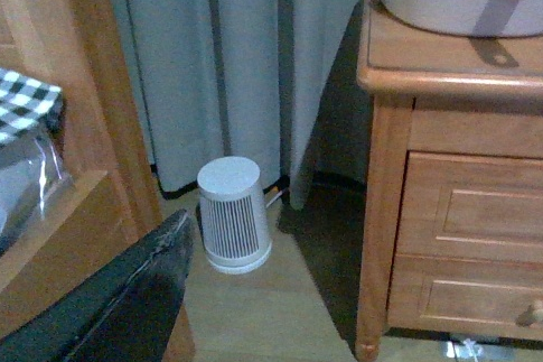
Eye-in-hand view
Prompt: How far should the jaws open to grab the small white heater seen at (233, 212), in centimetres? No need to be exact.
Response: 11 cm

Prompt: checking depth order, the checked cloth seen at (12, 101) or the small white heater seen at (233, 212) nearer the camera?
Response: The checked cloth

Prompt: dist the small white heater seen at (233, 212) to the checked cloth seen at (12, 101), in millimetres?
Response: 440 mm

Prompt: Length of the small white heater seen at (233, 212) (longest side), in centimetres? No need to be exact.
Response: 21 cm

